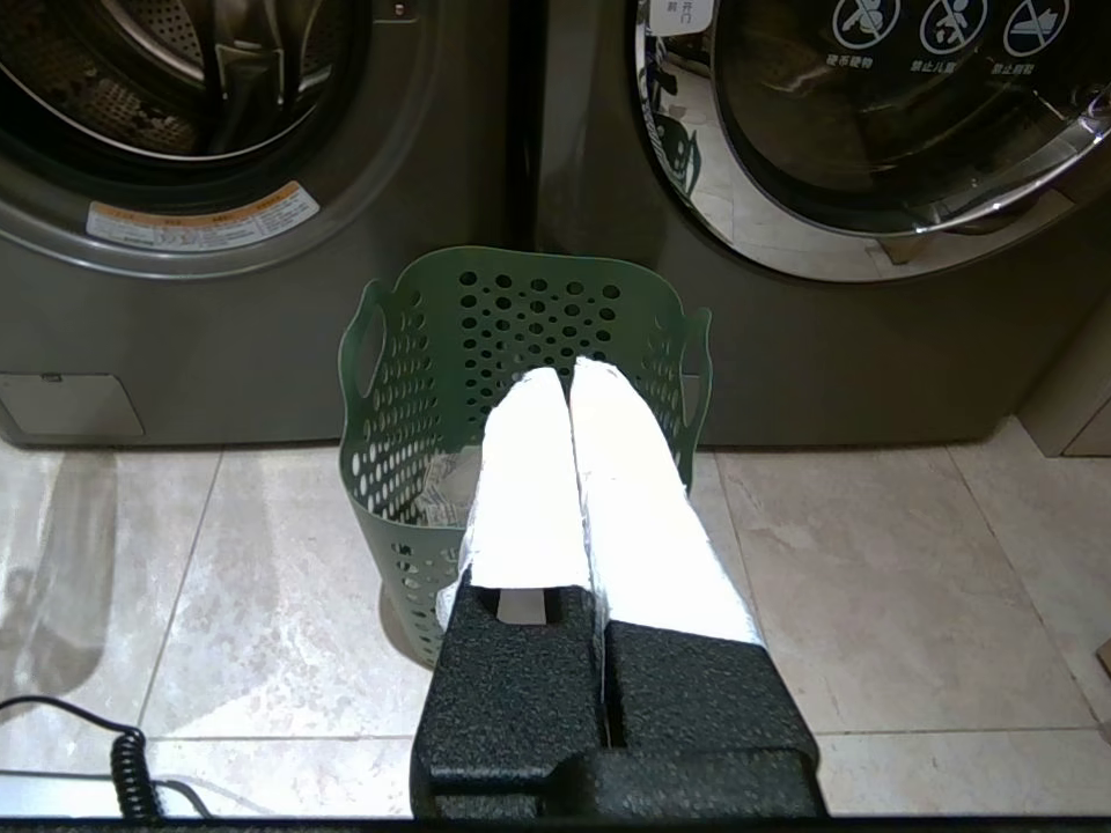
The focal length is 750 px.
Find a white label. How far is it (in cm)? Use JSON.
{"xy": [175, 233], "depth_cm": 82.2}
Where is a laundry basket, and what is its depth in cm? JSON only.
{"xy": [494, 314], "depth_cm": 89.7}
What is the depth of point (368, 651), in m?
0.84
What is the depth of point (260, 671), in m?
0.82
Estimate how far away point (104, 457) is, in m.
1.03
